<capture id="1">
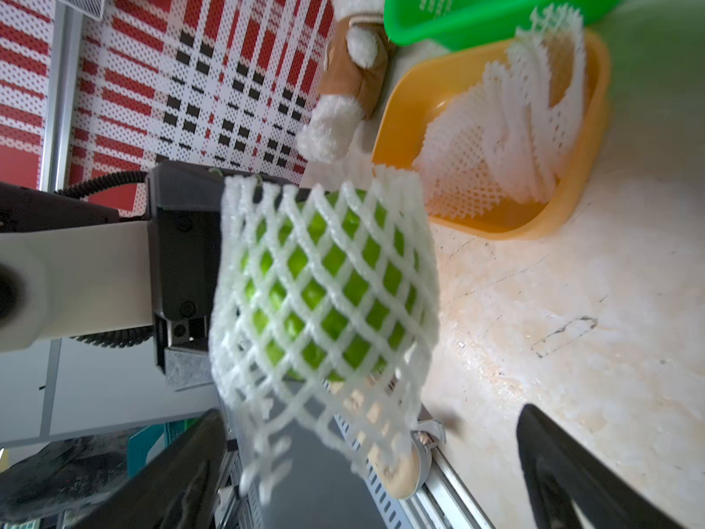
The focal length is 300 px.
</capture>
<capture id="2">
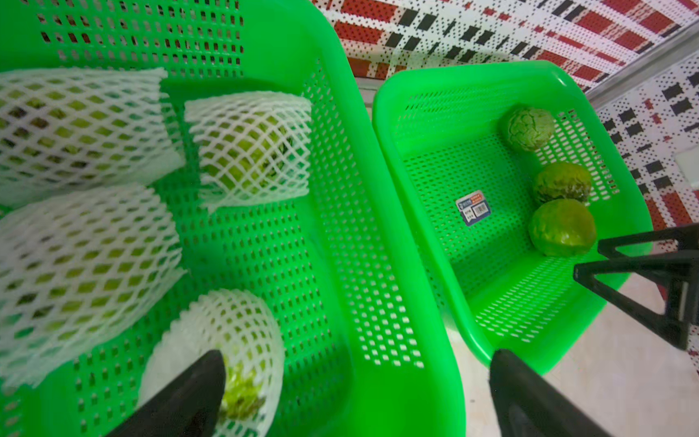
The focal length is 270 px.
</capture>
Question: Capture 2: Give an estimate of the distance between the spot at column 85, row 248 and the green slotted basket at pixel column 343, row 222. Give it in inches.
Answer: 6.4 inches

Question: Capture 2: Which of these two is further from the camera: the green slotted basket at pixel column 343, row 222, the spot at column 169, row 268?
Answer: the green slotted basket at pixel column 343, row 222

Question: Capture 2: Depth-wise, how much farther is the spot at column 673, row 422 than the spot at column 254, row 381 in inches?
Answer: 9.6 inches

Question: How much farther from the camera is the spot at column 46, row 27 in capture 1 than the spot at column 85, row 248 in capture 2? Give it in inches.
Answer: 13.1 inches

